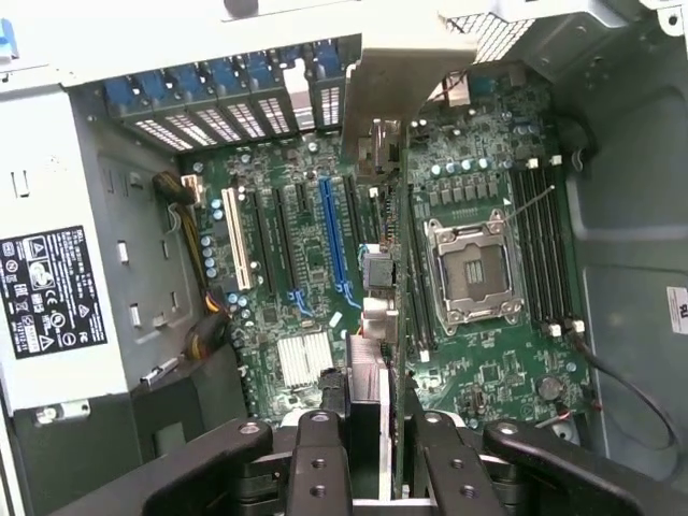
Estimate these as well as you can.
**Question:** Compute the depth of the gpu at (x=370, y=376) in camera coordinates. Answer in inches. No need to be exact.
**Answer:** That's 5 inches.

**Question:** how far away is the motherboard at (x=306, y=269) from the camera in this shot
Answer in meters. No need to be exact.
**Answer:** 0.37 meters.

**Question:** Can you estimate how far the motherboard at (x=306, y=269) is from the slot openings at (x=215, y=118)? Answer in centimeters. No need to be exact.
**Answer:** 14 centimeters or so.

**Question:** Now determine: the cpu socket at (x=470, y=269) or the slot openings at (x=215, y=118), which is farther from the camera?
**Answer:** The cpu socket, by depth.

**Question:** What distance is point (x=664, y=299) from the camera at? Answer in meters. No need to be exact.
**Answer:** About 0.28 meters.

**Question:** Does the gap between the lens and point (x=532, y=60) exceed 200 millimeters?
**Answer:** yes

